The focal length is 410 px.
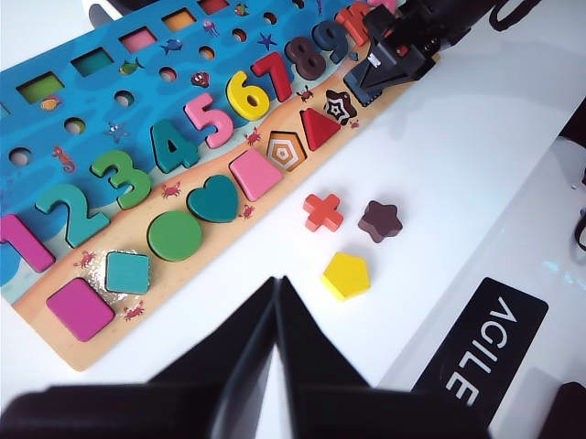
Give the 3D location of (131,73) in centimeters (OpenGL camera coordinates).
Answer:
(-13.8, 12.0, -34.1)

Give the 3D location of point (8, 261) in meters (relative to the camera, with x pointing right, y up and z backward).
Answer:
(-0.190, -0.026, -0.271)

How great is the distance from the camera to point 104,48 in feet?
1.129

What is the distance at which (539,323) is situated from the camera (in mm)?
360

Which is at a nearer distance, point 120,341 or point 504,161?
point 120,341

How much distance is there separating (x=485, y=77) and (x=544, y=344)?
0.971ft

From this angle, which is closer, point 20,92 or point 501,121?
point 20,92

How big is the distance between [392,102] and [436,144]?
0.061 metres

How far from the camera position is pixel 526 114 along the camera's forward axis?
1.498 ft

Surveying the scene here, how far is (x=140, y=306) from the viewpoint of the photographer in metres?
0.274

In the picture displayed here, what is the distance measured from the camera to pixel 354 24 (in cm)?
42.5

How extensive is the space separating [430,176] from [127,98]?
0.272 metres

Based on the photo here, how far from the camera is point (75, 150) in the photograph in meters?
0.309

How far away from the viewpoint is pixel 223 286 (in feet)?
0.955

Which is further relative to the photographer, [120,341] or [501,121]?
[501,121]

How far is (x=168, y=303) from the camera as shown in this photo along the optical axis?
27.6 cm

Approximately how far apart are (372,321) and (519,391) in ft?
0.456

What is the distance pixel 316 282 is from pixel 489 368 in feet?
0.518

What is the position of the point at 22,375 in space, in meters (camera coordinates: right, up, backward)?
(-0.170, -0.095, -0.254)

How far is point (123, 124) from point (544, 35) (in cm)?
53.8

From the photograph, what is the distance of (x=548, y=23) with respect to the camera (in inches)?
22.29
